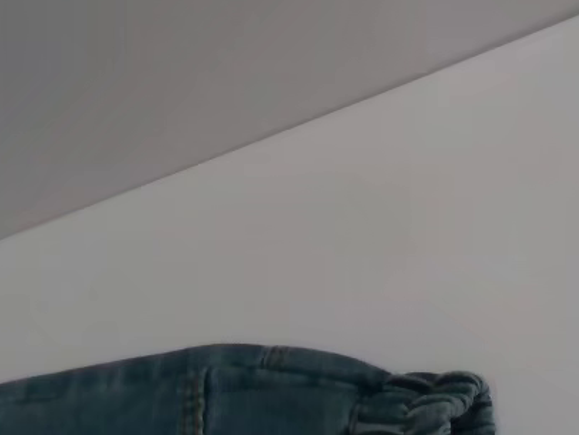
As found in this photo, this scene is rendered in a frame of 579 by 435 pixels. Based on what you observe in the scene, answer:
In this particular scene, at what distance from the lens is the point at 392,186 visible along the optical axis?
439 millimetres

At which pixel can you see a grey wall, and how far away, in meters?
[166,33], 0.426 meters

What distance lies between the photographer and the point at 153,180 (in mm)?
519

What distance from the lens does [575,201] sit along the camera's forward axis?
0.387 meters

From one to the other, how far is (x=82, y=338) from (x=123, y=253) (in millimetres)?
55

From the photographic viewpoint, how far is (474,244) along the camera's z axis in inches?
15.58

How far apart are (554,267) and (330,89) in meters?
0.168

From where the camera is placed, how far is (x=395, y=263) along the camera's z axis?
408mm

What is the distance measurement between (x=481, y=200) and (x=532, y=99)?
0.068m

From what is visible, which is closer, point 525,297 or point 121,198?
point 525,297

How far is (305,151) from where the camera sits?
1.583 ft

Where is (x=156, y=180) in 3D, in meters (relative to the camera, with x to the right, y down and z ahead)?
(-0.079, -0.022, 0.519)

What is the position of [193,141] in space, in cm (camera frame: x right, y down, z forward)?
(-5.4, -4.3, 49.4)

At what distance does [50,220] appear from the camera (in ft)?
1.753

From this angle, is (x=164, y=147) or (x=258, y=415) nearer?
(x=258, y=415)

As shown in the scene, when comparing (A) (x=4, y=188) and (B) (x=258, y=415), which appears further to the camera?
(A) (x=4, y=188)

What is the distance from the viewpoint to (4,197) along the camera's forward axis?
19.99 inches

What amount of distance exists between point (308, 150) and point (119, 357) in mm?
150
